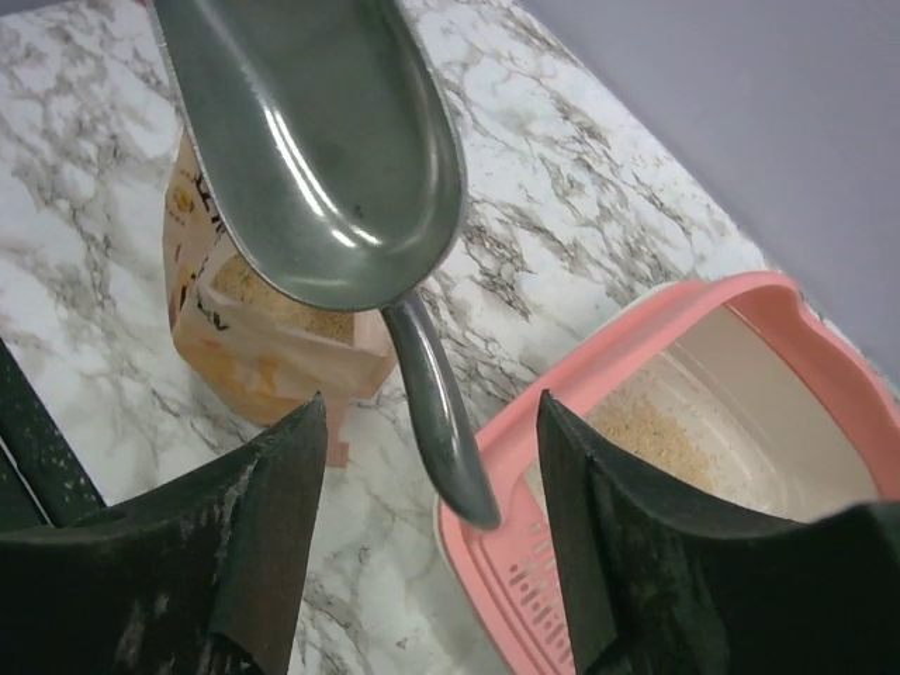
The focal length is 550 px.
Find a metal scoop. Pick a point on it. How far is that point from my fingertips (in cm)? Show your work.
Where the fingertips would meet: at (431, 413), depth ≈ 14.9 cm
Metal scoop: at (326, 141), depth ≈ 17.2 cm
Ahead = object depth − fingertip depth = 17.2 − 14.9 = 2.3 cm
Right of the fingertips ≈ -3.4 cm
Down from the fingertips ≈ -8.2 cm
Straight-line distance = √(ahead² + right² + down²) = √(2.3² + (-3.4)² + (-8.2)²) = 9.2 cm
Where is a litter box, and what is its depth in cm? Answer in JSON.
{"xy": [789, 422], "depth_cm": 51.1}
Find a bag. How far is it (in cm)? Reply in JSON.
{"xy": [267, 350], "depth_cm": 30.4}
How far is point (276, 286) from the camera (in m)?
0.172
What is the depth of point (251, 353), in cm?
32.3
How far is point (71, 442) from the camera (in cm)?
40.3
